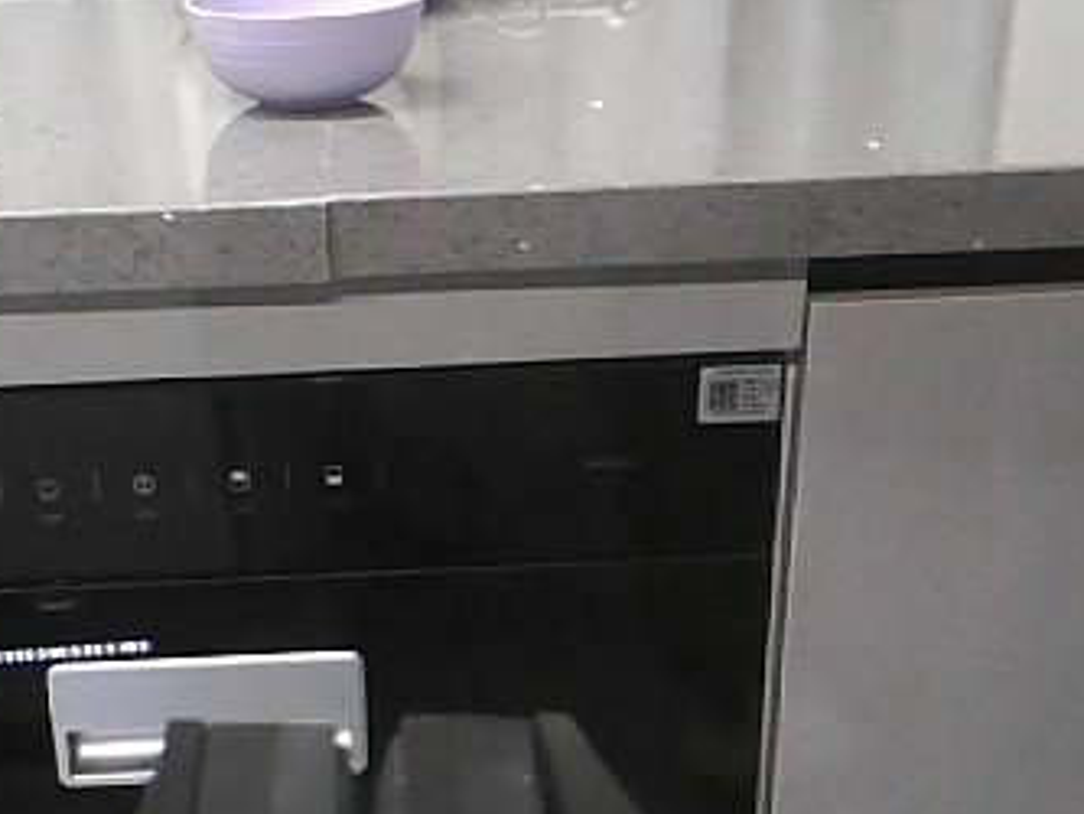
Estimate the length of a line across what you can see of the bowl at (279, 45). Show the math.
True span: about 11.3 cm
Endpoints: (200, 45), (408, 45)
Span in pixels = 408 - 200 = 208 px
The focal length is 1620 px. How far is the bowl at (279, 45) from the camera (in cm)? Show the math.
Depth = focal length * true span / span in pixels = 1620 * 11.3 / 208 = 88.0 cm
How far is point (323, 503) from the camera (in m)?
0.807
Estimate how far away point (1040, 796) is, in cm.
88.6
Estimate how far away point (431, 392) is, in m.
0.786
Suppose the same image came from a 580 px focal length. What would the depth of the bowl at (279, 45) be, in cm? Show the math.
Depth = focal length * true span / span in pixels = 580 * 11.3 / 208 = 31.5 cm
